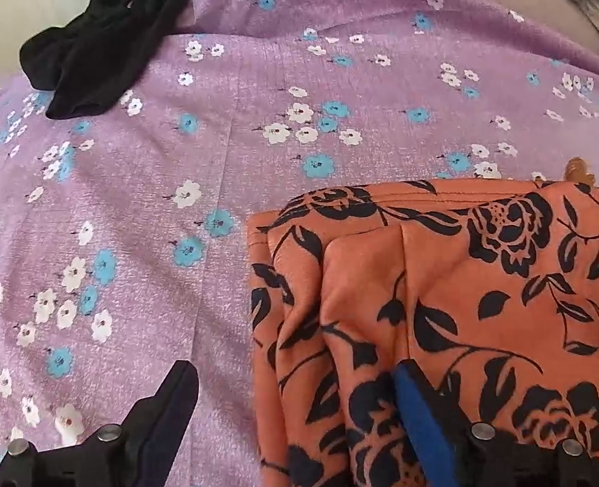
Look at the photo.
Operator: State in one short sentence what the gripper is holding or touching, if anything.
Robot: One of the gripper's fingers appears to be touching the orange fabric with the black floral print.
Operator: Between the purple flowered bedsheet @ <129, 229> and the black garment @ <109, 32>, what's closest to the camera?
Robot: The purple flowered bedsheet.
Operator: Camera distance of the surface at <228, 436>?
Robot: Roughly 14.1 centimetres.
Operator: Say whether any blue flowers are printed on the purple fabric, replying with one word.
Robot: Yes
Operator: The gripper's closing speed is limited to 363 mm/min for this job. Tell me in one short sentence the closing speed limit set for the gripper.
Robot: The gripper's closing speed is limited to 363 mm/min.
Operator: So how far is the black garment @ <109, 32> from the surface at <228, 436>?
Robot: Roughly 47.6 centimetres.
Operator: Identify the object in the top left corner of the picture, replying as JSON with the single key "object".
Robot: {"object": "black cloth"}
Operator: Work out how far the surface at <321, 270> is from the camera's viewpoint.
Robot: Roughly 14.0 centimetres.
